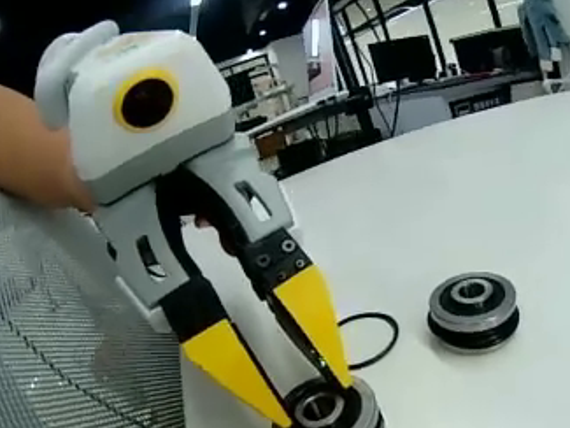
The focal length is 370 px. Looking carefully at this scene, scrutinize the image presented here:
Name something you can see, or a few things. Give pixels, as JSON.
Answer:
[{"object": "thin black ring", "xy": [367, 332]}]

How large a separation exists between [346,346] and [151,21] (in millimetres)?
4449

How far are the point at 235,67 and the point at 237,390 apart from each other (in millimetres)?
4972

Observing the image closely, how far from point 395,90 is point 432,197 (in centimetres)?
241.6

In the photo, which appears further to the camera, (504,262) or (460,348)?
(504,262)

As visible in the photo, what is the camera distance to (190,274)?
0.141 m

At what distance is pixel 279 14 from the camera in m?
4.379

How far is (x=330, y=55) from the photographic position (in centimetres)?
79.6

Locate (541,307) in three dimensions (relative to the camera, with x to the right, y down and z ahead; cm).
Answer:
(12.2, 4.1, 14.4)

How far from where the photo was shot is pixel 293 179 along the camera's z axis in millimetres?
643

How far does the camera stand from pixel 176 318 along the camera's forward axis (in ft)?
0.440

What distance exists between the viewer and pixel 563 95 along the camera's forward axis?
2.461ft

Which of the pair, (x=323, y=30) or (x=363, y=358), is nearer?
(x=363, y=358)

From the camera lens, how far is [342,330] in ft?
0.630

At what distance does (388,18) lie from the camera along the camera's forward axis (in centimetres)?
415.7

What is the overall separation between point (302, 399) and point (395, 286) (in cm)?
11.0

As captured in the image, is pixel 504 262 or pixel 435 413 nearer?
pixel 435 413

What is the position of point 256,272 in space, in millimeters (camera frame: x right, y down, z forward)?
(-11, 23, 144)
